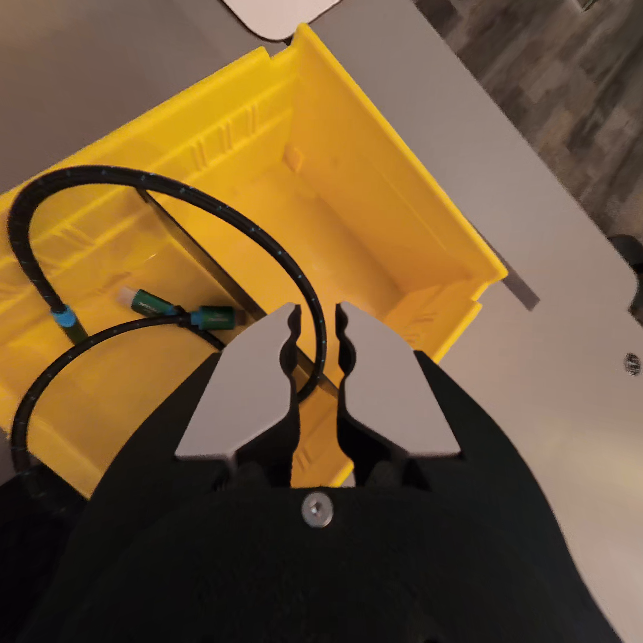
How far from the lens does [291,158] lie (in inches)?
10.04

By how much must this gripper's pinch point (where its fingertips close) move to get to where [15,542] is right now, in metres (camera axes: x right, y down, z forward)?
(-0.196, 0.149, 0.029)

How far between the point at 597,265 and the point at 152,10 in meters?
0.580

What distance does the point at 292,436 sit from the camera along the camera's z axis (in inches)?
3.05

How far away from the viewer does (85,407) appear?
19.5cm

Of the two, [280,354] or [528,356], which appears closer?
[280,354]

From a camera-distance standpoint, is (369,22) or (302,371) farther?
(369,22)

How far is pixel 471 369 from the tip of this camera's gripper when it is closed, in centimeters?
23.6

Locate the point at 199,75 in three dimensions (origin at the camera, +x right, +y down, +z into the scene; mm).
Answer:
(-114, -230, 252)

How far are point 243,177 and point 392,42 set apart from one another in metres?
0.259

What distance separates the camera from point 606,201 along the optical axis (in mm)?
1467

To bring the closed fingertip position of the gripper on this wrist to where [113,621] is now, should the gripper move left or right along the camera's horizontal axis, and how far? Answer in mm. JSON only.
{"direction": "left", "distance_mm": 28}

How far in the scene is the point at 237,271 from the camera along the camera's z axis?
243 mm

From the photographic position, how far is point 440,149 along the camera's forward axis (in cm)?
31.7

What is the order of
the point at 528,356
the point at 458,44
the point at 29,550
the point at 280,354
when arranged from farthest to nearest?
the point at 458,44 > the point at 528,356 > the point at 29,550 > the point at 280,354

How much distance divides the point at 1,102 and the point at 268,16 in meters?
0.245

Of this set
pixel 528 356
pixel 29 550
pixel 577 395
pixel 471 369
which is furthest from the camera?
pixel 577 395

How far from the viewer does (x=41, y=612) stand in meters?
0.042

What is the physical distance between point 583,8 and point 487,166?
97.57 inches

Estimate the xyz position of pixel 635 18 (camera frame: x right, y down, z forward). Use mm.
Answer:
(2011, -1939, 1727)

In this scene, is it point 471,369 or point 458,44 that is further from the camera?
point 458,44

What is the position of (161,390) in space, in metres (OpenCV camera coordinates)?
(-0.129, 0.056, 0.218)

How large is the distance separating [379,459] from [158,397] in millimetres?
209

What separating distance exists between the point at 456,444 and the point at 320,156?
0.241 metres

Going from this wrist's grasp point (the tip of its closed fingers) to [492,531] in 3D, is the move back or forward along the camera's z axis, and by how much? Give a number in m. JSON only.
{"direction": "back", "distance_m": 0.097}

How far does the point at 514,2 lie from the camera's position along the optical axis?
1445mm

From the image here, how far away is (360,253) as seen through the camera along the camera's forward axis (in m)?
0.276
